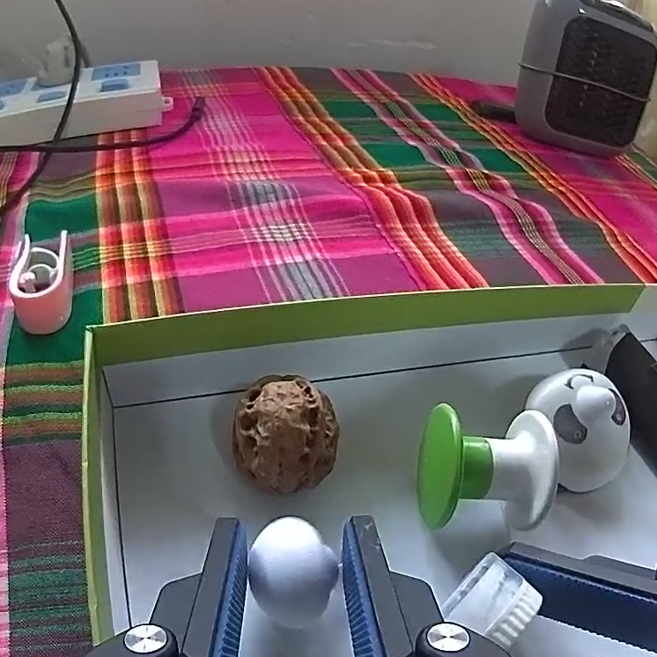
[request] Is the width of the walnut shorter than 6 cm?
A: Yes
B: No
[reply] A
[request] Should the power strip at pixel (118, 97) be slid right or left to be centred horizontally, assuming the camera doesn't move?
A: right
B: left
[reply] A
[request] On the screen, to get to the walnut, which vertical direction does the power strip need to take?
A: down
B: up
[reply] A
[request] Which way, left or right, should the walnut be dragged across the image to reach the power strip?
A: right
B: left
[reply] B
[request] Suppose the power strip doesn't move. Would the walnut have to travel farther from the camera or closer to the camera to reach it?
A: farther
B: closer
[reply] A
